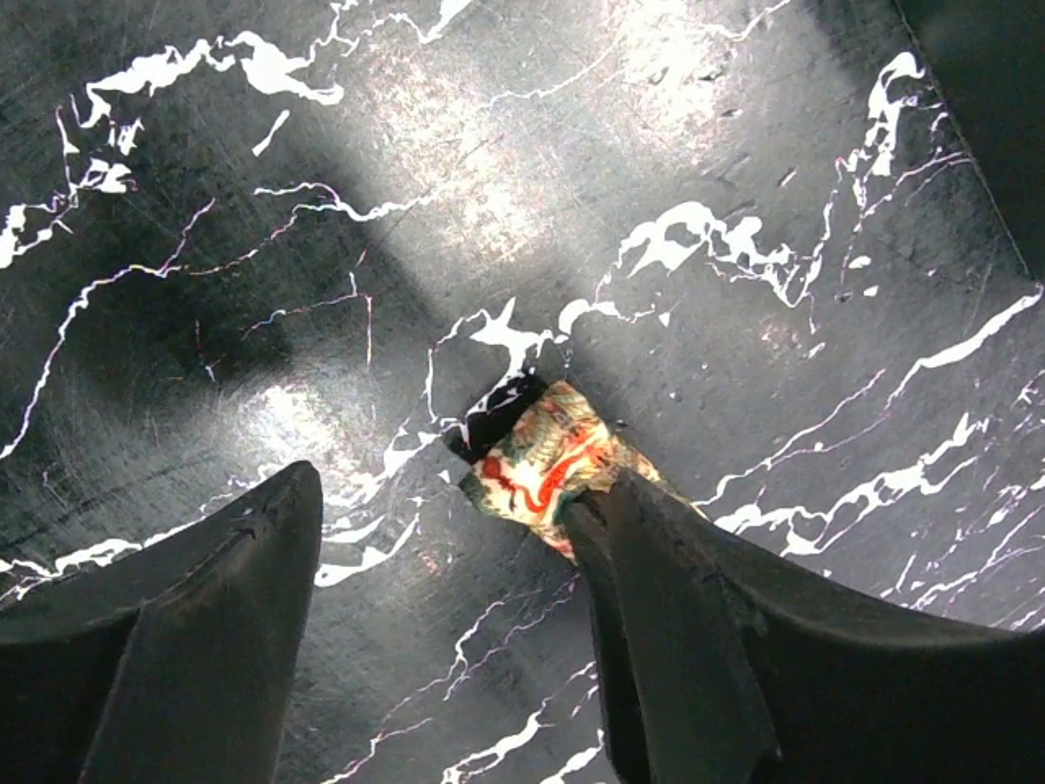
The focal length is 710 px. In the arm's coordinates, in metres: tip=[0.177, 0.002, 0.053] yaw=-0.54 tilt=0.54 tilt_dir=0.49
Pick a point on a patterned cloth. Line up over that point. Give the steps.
Patterned cloth: pixel (559, 456)
Where the gripper would land: (416, 405)
Gap right in the image ≈ 0.033 m
Gap up in the image ≈ -0.012 m
Image right, in the arm's axes = (cos(yaw), sin(yaw)) = (cos(-0.54), sin(-0.54)) = (0.858, -0.514)
Image up, in the arm's axes = (-sin(yaw), cos(yaw)) = (0.514, 0.858)
Move = gap right * image right + gap up * image up = 0.033 * (0.858, -0.514) + (-0.012) * (0.514, 0.858) = (0.022, -0.027) m
Goal = tip + move = (0.177, 0.002) + (0.022, -0.027) = (0.199, -0.025) m
Length of the move = sqrt(0.022^2 + (-0.027)^2) = 0.035 m
Lined up already (within 0.02 m)? 0.035 >= 0.02, so no
